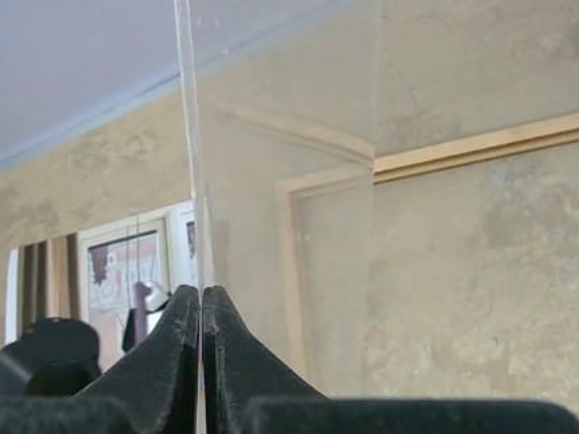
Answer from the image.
Report the point-to-point distance between the surface at (466,158) and the surface at (470,389). (Unit: cm)
Answer: 21.5
Report the point-to-point distance between the surface at (177,375) and the surface at (558,7). (Unit: cm)
Answer: 63.0
Report the point-to-point distance between the surface at (230,345) and the surface at (219,375). (Unit: cm)
Answer: 1.4
Is the surface at (472,298) farther from the camera than the surface at (219,375), or is it the other way around?
Answer: surface at (472,298)
Compared with the surface at (177,375), is the surface at (466,158) farther from the camera?
Answer: Yes.
